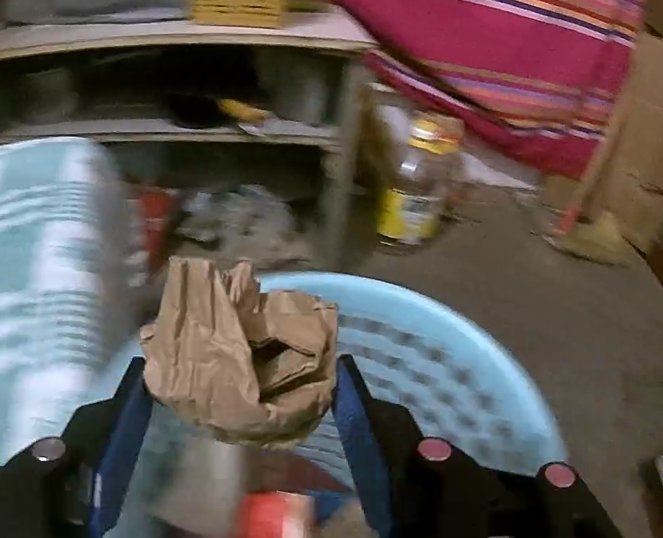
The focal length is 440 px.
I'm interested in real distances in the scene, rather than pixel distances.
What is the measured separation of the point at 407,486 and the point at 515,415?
0.199 meters

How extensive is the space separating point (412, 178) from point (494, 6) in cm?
50.7

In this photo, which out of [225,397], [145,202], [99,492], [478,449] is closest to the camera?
[99,492]

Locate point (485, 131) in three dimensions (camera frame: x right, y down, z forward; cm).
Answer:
(46.3, -38.7, 120.0)

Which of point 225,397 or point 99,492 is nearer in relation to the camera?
point 99,492

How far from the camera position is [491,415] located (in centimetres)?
25.9

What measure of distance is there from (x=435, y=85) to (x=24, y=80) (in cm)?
99.4

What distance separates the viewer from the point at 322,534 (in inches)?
10.20

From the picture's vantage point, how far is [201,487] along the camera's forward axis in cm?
26.7

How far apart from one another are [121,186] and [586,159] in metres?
1.421

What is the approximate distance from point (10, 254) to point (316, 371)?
293mm

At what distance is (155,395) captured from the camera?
0.342 ft

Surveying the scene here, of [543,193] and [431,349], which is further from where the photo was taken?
[543,193]

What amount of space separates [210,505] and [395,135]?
1.049 metres

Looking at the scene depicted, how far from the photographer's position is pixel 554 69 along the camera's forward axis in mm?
1063

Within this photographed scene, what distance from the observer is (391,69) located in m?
1.066

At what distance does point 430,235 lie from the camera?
3.711 feet

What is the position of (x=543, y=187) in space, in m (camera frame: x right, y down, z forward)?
(0.760, -0.271, 1.427)

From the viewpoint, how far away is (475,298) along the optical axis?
105.6cm

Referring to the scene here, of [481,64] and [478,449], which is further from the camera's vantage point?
[481,64]

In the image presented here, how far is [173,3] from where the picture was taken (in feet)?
2.050

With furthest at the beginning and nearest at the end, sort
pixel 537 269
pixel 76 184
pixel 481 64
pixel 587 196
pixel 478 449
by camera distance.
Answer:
pixel 587 196 > pixel 537 269 > pixel 481 64 > pixel 76 184 > pixel 478 449

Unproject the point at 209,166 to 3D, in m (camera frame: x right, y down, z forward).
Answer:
(-0.273, -0.235, 0.960)
